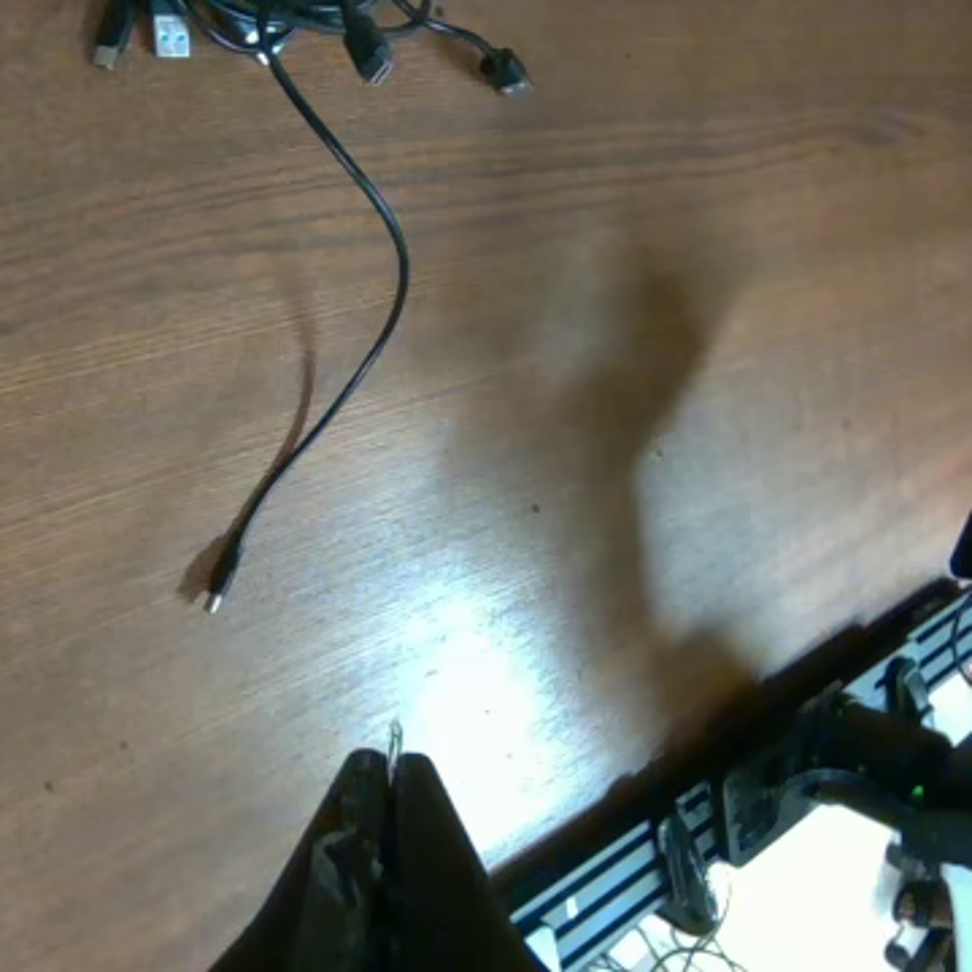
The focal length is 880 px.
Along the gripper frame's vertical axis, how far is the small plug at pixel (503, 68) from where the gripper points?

6.9 centimetres up

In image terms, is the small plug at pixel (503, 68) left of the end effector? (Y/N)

N

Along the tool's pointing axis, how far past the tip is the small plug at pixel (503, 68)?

34.4 centimetres

